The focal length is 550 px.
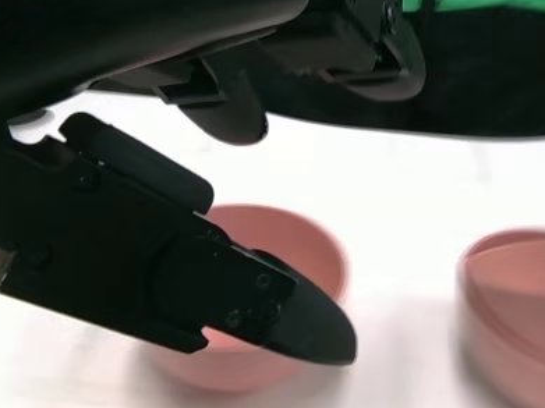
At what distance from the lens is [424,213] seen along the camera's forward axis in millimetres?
437

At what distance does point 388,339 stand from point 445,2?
0.56 m

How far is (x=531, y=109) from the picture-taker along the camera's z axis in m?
0.75

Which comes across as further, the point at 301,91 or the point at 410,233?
the point at 301,91

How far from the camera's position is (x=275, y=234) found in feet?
1.11

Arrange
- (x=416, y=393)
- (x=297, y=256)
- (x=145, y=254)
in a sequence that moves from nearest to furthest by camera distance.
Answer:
1. (x=145, y=254)
2. (x=416, y=393)
3. (x=297, y=256)

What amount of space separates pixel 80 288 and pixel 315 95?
2.160 feet

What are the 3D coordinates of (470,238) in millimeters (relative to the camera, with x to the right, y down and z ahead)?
(149, 26, 408)

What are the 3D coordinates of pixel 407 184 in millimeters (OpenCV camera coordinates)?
(118, -17, 476)

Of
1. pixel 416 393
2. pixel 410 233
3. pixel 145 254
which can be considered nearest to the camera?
pixel 145 254

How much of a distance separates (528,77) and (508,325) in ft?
1.93

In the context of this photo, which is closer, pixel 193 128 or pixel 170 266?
pixel 170 266

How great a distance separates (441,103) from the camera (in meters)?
0.76

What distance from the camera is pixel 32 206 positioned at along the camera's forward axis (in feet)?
0.28

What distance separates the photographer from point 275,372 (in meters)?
0.28

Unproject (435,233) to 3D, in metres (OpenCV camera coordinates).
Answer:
(0.124, 0.022, 0.415)

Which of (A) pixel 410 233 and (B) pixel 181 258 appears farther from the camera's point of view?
(A) pixel 410 233

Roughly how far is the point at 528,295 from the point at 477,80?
1.876 feet

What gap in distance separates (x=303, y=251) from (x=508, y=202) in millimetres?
218

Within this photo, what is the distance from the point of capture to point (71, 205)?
8.9 centimetres

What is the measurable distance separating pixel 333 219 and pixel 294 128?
0.17 meters

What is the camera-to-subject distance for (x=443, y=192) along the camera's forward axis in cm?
46.3

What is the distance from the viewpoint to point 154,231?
97 millimetres
